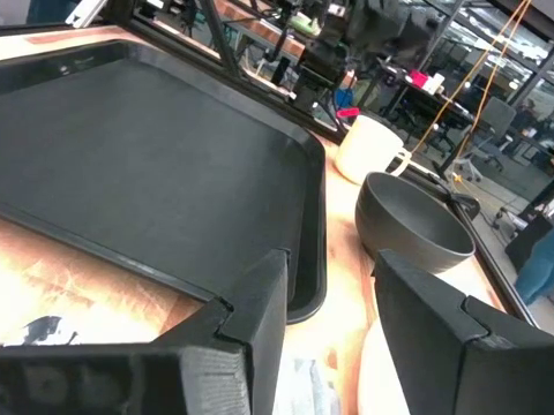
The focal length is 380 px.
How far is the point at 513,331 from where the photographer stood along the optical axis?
0.057m

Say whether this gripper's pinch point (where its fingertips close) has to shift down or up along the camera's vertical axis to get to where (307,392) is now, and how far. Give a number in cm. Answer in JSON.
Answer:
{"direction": "down", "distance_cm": 10.2}

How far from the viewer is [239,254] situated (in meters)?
0.342

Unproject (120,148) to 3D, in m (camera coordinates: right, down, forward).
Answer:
(-0.158, -0.060, 0.392)

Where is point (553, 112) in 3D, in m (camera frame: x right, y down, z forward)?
(3.007, -1.037, 3.848)

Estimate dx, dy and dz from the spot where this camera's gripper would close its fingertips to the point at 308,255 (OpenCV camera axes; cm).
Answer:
(1.4, 2.9, 26.5)

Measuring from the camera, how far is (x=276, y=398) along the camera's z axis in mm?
231

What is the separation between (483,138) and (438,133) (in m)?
0.565

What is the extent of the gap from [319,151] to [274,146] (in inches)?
2.92

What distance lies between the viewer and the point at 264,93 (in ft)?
2.382

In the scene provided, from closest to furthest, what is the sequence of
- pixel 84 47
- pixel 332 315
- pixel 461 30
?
pixel 332 315
pixel 84 47
pixel 461 30

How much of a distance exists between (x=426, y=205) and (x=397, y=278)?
463 millimetres

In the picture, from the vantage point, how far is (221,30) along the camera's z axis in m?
0.670

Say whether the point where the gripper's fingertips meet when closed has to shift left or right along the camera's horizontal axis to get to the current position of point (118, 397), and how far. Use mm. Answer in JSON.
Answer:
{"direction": "left", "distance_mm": 33}

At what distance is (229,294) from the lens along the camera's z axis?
78 millimetres

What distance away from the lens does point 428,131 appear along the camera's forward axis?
12.464ft

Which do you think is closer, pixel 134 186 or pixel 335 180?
pixel 134 186

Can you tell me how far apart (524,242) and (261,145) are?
138.77 inches

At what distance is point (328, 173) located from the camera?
0.606 m

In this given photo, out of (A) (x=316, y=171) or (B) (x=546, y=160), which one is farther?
(B) (x=546, y=160)

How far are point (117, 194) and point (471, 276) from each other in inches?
19.27

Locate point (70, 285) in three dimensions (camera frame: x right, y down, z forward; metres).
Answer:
(-0.131, 0.050, 0.246)

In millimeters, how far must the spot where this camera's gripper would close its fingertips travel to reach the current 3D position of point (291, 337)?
204

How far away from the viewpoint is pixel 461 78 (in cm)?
385.6

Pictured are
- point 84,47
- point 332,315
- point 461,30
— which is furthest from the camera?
point 461,30

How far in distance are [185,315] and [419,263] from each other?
0.865ft

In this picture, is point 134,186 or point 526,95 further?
point 526,95
